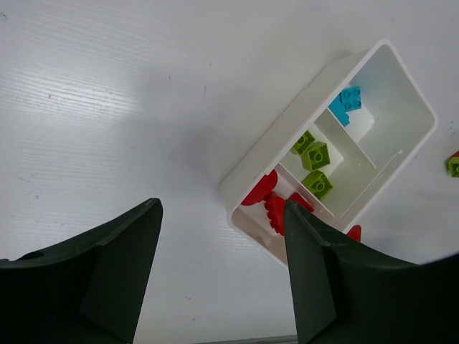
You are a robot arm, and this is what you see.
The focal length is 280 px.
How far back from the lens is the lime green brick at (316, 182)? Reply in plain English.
I'd estimate 405 mm.
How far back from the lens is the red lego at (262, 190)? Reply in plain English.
I'd estimate 365 mm.
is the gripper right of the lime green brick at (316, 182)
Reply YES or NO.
NO.
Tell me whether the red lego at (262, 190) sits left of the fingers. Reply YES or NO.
NO.
